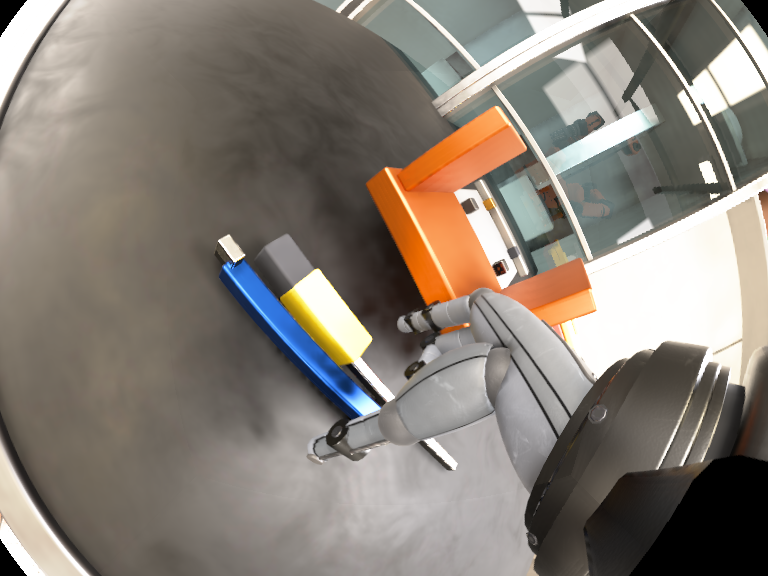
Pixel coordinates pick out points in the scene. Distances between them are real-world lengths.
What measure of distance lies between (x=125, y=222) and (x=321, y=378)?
0.14m

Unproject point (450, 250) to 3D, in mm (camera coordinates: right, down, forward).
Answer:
(52, -29, 211)

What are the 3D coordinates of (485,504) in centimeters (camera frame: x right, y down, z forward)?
(10.9, 23.3, 21.9)

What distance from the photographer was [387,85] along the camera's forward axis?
44.3 centimetres

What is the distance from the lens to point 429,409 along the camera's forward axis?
0.08m

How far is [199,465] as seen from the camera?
3.52 inches

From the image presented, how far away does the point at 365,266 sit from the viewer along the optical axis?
0.22 meters

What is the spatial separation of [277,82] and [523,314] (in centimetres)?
30.6

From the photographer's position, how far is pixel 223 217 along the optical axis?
0.14 meters

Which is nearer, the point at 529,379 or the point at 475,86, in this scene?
the point at 529,379

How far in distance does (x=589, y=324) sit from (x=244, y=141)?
1.79 meters

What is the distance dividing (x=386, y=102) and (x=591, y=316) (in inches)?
62.63

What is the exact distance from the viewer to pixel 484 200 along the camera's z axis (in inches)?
14.74

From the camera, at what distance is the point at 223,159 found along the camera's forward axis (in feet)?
0.50

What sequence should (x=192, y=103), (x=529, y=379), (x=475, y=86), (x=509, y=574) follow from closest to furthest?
(x=529, y=379), (x=192, y=103), (x=509, y=574), (x=475, y=86)

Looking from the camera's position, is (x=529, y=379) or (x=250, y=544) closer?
(x=529, y=379)

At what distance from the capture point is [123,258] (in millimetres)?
94

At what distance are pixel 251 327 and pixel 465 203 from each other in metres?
0.26

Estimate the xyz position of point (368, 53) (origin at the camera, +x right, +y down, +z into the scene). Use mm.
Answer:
(-35, -532, 469)

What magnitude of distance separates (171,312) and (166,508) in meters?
0.10

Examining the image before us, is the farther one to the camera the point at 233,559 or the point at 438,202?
the point at 438,202

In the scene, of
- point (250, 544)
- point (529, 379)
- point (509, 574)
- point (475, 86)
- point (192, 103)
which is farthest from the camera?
point (475, 86)

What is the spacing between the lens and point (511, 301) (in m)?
0.10
